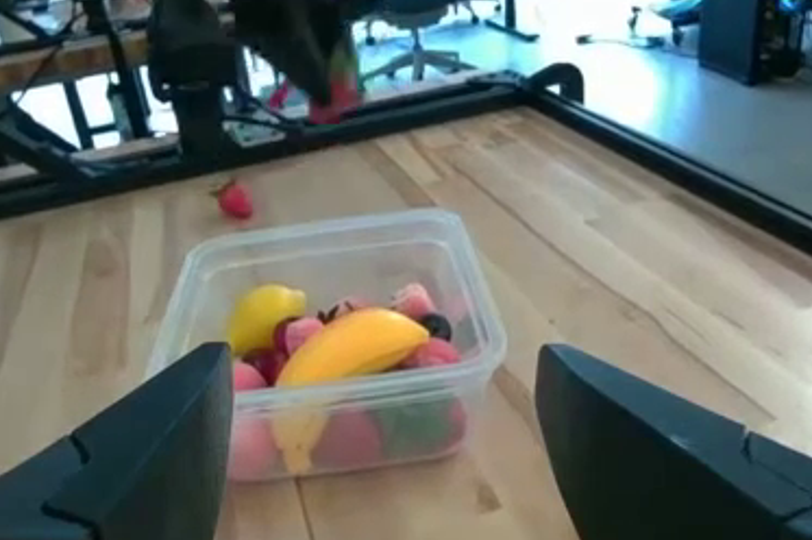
| camera-to-red strawberry at (347, 449) distance (inches) | 13.2 |
| Wrist image vertical direction from the gripper axis for the red strawberry at (347, 449) | down |
